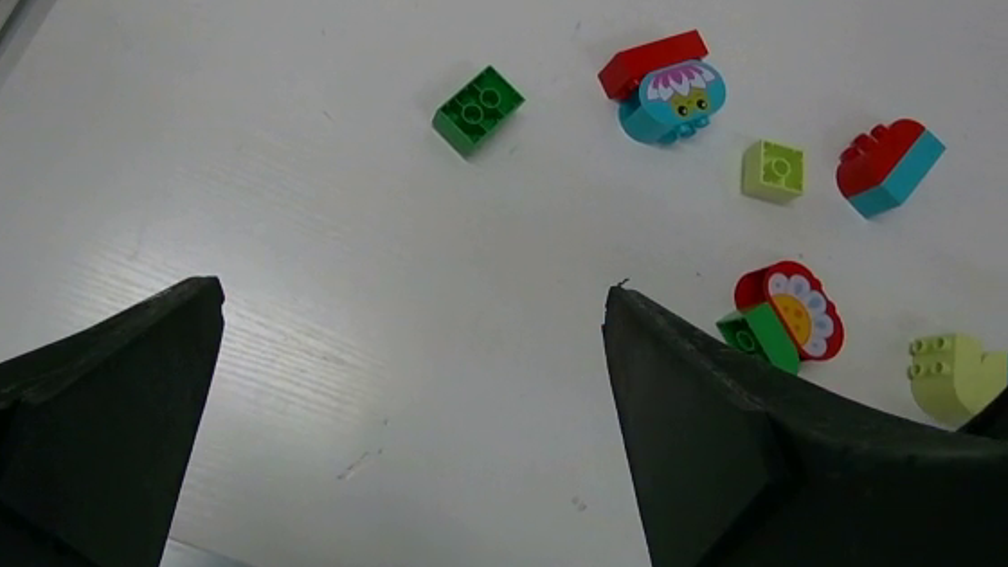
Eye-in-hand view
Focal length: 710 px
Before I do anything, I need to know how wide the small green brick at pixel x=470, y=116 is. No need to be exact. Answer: 3 centimetres
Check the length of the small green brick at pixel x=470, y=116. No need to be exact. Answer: 5 centimetres
